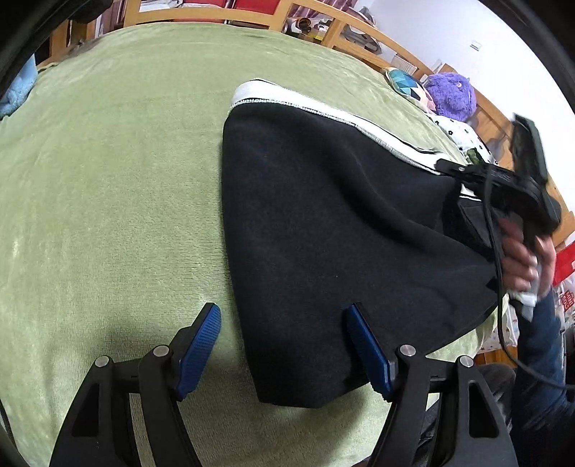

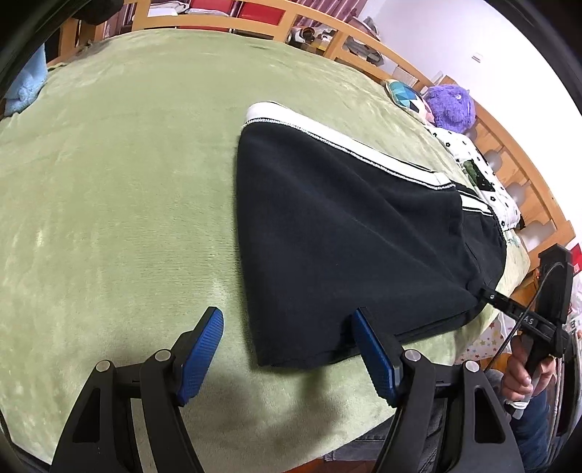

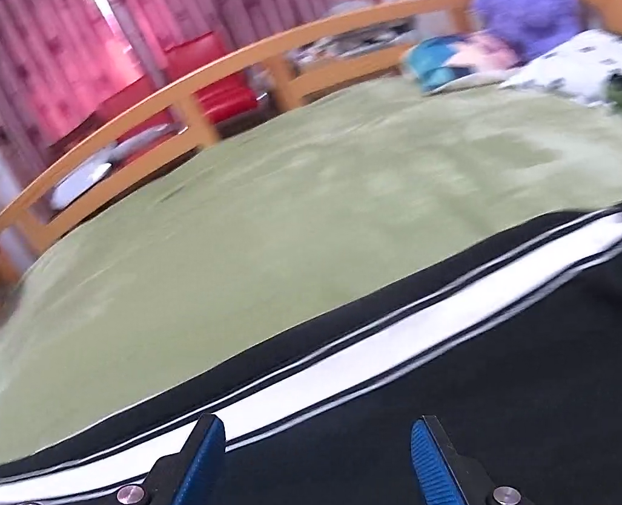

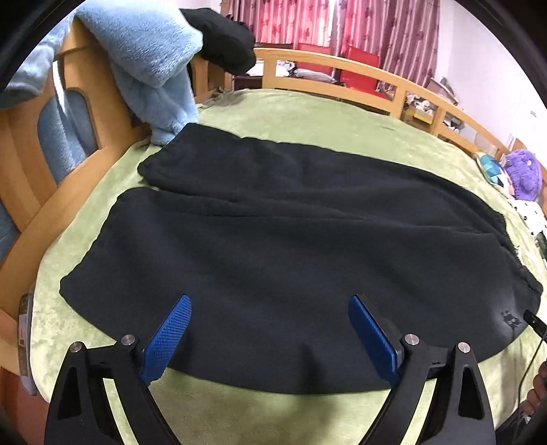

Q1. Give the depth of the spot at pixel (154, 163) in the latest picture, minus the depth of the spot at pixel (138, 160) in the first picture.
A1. 17.8 centimetres

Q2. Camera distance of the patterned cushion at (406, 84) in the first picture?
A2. roughly 73.6 centimetres

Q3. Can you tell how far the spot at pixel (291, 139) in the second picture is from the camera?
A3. roughly 19.3 centimetres

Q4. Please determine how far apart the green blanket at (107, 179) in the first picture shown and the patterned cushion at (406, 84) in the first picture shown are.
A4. roughly 122.3 centimetres

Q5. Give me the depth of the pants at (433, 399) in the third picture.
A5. roughly 21.4 centimetres

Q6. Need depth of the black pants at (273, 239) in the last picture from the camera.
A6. roughly 24.1 centimetres

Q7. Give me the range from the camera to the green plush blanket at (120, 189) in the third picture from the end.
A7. roughly 14.6 centimetres

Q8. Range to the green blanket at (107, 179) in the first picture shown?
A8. roughly 12.3 centimetres

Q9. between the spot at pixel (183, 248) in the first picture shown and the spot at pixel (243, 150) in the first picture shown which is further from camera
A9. the spot at pixel (243, 150) in the first picture shown

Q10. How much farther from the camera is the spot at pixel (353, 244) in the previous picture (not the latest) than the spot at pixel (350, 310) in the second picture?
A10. 28.6 centimetres

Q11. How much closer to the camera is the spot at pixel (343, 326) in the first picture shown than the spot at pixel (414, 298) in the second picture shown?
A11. 5.3 centimetres

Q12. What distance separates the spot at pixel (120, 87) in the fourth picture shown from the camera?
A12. roughly 27.2 centimetres

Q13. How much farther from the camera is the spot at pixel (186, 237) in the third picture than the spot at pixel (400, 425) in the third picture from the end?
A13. 60.3 centimetres

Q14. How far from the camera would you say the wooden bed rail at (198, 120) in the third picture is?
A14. roughly 102.2 centimetres

